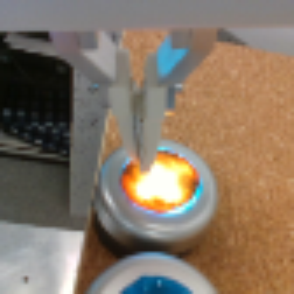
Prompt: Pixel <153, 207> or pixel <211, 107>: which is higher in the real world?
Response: pixel <153, 207>

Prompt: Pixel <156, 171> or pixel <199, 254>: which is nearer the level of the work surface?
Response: pixel <199, 254>

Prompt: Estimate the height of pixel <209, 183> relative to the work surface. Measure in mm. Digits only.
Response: 36

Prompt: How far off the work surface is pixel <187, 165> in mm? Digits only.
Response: 40

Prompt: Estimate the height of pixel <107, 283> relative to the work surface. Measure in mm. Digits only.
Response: 38

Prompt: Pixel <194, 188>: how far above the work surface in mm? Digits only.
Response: 38

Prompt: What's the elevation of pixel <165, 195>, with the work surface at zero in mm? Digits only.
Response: 39

